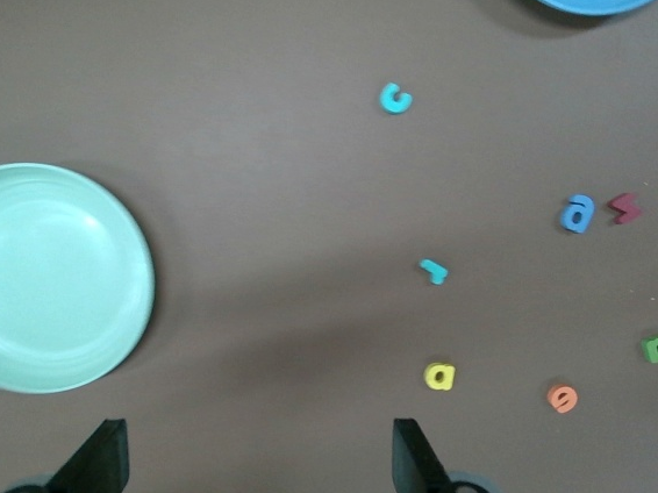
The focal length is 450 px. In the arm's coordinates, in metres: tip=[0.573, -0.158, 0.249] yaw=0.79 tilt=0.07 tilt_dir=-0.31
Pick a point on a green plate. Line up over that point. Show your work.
Green plate: at (33, 277)
Where the gripper would land: (270, 285)
Error right in the picture ≈ -0.209 m
Error up in the picture ≈ 0.014 m
Picture right, in the arm's axes = (cos(yaw), sin(yaw)) = (cos(0.79), sin(0.79)) = (0.704, 0.710)
Picture up, in the arm's axes = (-sin(yaw), cos(yaw)) = (-0.710, 0.704)
Move = error right × picture right + error up × picture up = -0.209 × (0.704, 0.710) + 0.014 × (-0.710, 0.704) = (-0.157, -0.139) m
Goal = tip + move = (0.573, -0.158) + (-0.157, -0.139) = (0.416, -0.297) m
Length of the move = √((-0.157)² + (-0.139)²) = 0.210 m
Lined up before the move (within 0.02 m)? 0.210 ≥ 0.02, so no
